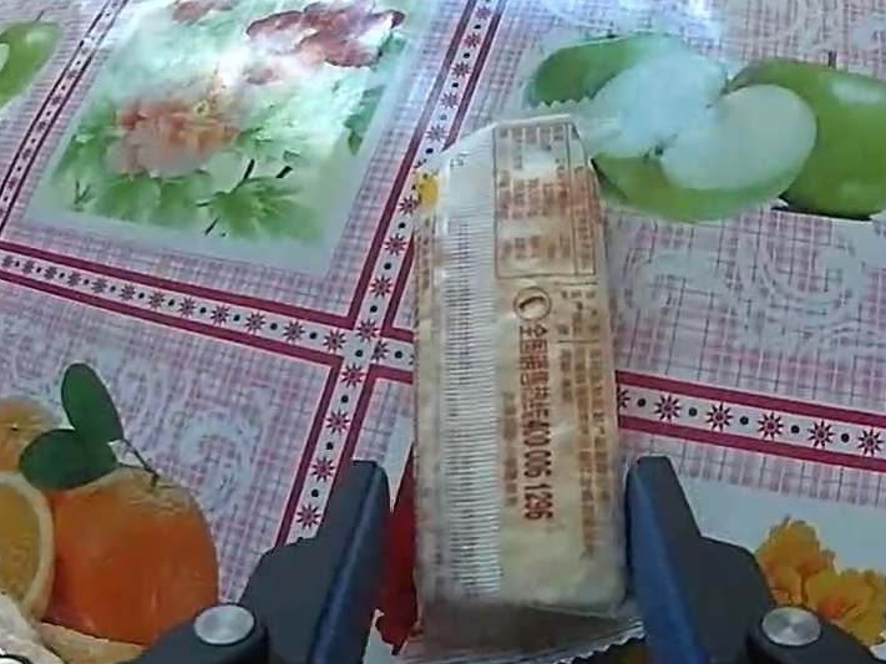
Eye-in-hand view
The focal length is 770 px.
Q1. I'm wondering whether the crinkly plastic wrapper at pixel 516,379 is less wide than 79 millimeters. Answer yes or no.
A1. yes

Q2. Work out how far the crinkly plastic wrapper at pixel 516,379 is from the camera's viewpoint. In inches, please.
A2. 4.7 inches

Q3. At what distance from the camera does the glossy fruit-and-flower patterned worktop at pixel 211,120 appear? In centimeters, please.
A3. 17.8 centimeters

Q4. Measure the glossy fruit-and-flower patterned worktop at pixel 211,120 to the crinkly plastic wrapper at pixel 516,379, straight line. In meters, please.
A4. 0.110 meters

